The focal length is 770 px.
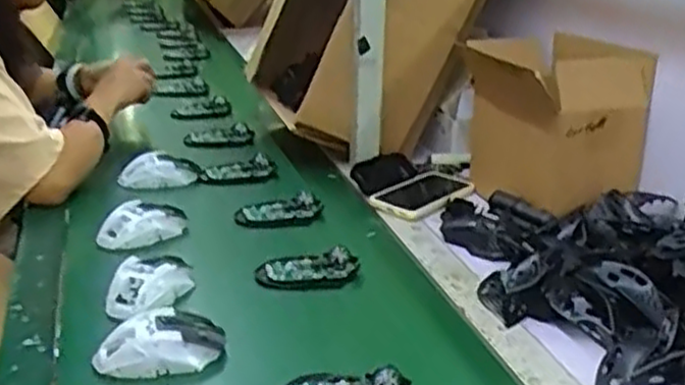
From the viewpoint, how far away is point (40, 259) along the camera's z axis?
924 millimetres

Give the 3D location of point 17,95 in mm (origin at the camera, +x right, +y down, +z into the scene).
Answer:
(-475, -142, 1146)

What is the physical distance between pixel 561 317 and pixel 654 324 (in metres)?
0.09

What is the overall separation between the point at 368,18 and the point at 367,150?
198 mm

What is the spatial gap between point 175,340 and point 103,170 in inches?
22.55

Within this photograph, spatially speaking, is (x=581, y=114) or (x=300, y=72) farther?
(x=300, y=72)

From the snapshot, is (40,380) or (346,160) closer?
(40,380)

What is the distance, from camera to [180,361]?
712mm

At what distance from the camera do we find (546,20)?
3.940 feet

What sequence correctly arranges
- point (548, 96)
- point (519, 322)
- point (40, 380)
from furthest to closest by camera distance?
1. point (548, 96)
2. point (519, 322)
3. point (40, 380)

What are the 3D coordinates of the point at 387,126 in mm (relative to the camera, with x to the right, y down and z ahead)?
(70, -101, 1196)

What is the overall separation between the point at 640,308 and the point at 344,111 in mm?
593

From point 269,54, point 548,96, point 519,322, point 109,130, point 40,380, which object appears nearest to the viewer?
point 40,380

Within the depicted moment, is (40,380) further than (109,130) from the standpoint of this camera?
No

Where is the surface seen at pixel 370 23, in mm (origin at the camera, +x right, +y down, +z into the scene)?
(40, -243, 1117)

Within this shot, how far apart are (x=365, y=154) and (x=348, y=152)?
5.9 cm

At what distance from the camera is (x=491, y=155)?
109.1cm

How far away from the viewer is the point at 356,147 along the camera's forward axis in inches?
46.71

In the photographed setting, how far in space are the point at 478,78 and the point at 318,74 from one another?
9.74 inches

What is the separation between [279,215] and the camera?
104.8 cm

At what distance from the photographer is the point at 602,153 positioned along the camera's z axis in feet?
3.14

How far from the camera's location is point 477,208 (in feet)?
3.52

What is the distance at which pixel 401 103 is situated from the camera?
1.19 m
